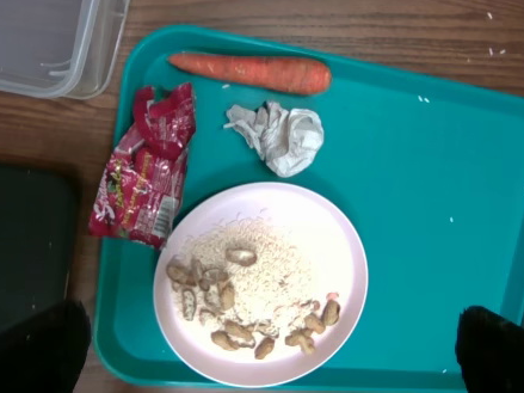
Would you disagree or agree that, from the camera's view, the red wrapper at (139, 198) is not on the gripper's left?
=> Disagree
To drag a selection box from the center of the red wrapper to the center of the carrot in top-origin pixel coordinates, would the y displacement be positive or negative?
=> Negative
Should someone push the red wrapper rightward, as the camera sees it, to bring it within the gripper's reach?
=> Yes
